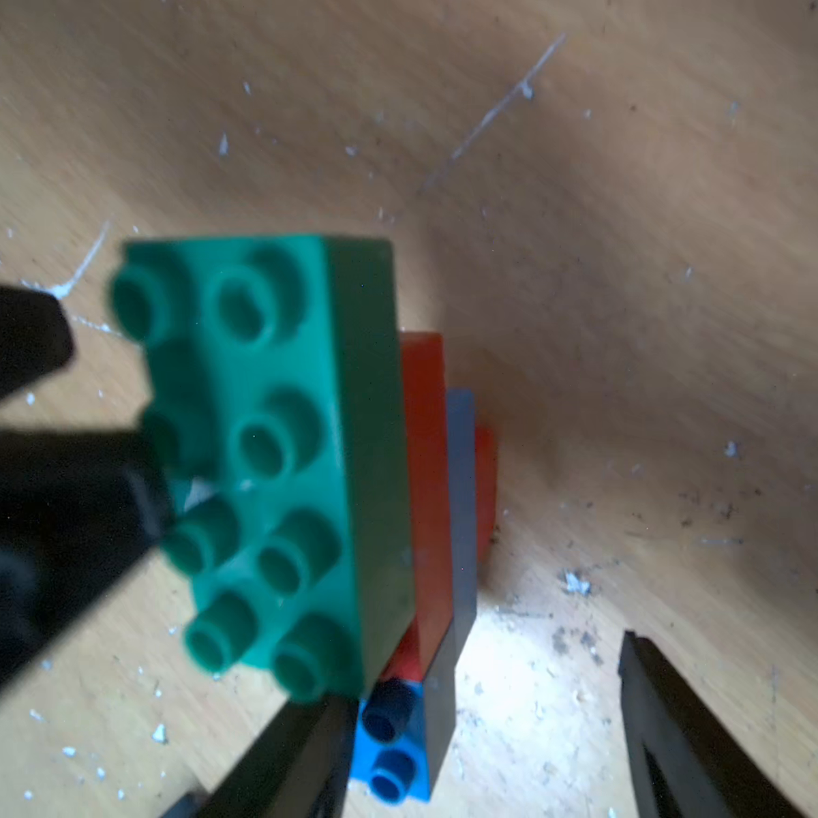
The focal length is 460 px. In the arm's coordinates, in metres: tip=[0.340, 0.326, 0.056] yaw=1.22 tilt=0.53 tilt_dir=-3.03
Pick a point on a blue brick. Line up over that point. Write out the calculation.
Blue brick: at (410, 711)
Going straight down, the gripper lands at: (516, 585)
Error right in the image ~ -0.010 m
Error up in the image ~ -0.002 m
Image right, in the arm's axes = (cos(yaw), sin(yaw)) = (cos(1.22), sin(1.22)) = (0.344, 0.939)
Image up, in the arm's axes = (-sin(yaw), cos(yaw)) = (-0.939, 0.344)
Move = error right * image right + error up * image up = -0.010 * (0.344, 0.939) + (-0.002) * (-0.939, 0.344) = (-0.002, -0.010) m
New position = tip + move = (0.340, 0.326) + (-0.002, -0.010) = (0.338, 0.316) m
Distance to move = sqrt((-0.002)**2 + (-0.010)**2) = 0.010 m
Lined up before the move (within 0.02 m)? 0.010 < 0.02, so yes
